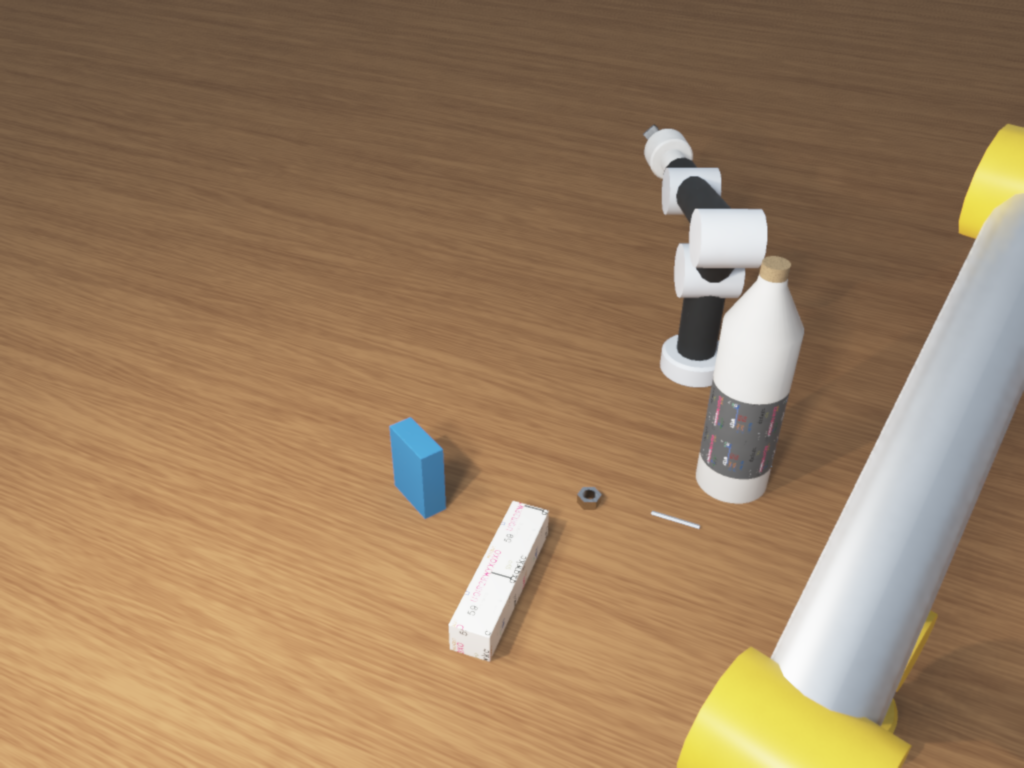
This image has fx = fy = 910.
Report the depth value at the bottle located at column 750, row 387. Answer: 39.9 inches
How far would I have to move to get from the nut located at column 589, row 494 to the surface at column 712, row 457 in a straight line? Answer: 6.1 inches
Looking at this photo, what's the depth of the box located at column 498, row 582? Answer: 37.9 inches
Distance, the box located at column 498, row 582 to the surface at column 587, row 99? Answer: 62.1 inches
